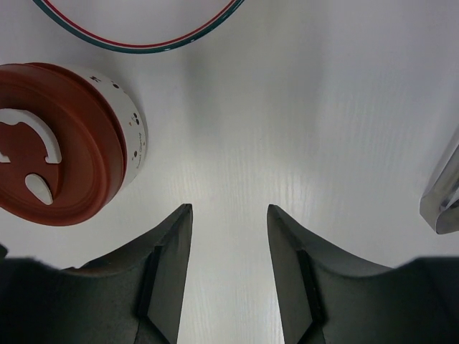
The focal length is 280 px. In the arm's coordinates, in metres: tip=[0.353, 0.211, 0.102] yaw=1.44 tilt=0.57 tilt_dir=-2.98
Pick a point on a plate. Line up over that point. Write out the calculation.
Plate: pixel (133, 26)
Where the gripper would land: (250, 163)
Offset right in the image: about -0.083 m
Offset up in the image: about 0.103 m
Image right, in the arm's axes = (cos(yaw), sin(yaw)) = (cos(1.44), sin(1.44)) = (0.130, 0.991)
Image up, in the arm's axes = (-sin(yaw), cos(yaw)) = (-0.991, 0.130)
Move = offset right * image right + offset up * image up = -0.083 * (0.130, 0.991) + 0.103 * (-0.991, 0.130) = (-0.113, -0.069) m
Target = tip + move = (0.353, 0.211) + (-0.113, -0.069) = (0.240, 0.142) m
Distance to move = sqrt((-0.113)^2 + (-0.069)^2) = 0.132 m
Already lined up (within 0.02 m)? 0.132 >= 0.02, so no
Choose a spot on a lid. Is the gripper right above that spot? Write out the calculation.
Lid: pixel (62, 164)
Where the gripper would land: (250, 163)
Offset right in the image: about -0.117 m
Offset up in the image: about 0.014 m
Image right, in the arm's axes = (cos(yaw), sin(yaw)) = (cos(1.44), sin(1.44)) = (0.130, 0.991)
Image up, in the arm's axes = (-sin(yaw), cos(yaw)) = (-0.991, 0.130)
Move = offset right * image right + offset up * image up = -0.117 * (0.130, 0.991) + 0.014 * (-0.991, 0.130) = (-0.029, -0.114) m
Target = tip + move = (0.353, 0.211) + (-0.029, -0.114) = (0.324, 0.097) m
Distance to move = sqrt((-0.029)^2 + (-0.114)^2) = 0.118 m
Lined up (within 0.02 m)? 0.118 >= 0.02, so no
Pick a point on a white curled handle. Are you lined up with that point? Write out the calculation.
White curled handle: pixel (10, 116)
Where the gripper would land: (250, 163)
Offset right in the image: about -0.139 m
Offset up in the image: about 0.046 m
Image right, in the arm's axes = (cos(yaw), sin(yaw)) = (cos(1.44), sin(1.44)) = (0.130, 0.991)
Image up, in the arm's axes = (-sin(yaw), cos(yaw)) = (-0.991, 0.130)
Move = offset right * image right + offset up * image up = -0.139 * (0.130, 0.991) + 0.046 * (-0.991, 0.130) = (-0.064, -0.132) m
Target = tip + move = (0.353, 0.211) + (-0.064, -0.132) = (0.289, 0.079) m
Distance to move = sqrt((-0.064)^2 + (-0.132)^2) = 0.147 m
Lined up (within 0.02 m)? 0.147 >= 0.02, so no
